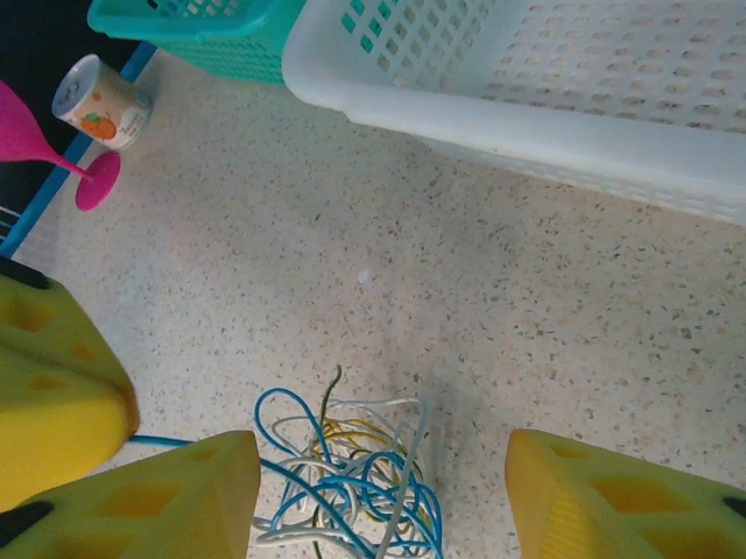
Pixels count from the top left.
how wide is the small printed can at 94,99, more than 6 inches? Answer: no
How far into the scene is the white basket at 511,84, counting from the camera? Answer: The camera is 265 millimeters from the white basket at 511,84.
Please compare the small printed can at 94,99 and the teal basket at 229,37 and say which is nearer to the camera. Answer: The nearer one is the teal basket.
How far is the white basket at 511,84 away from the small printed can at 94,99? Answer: roughly 403 millimeters
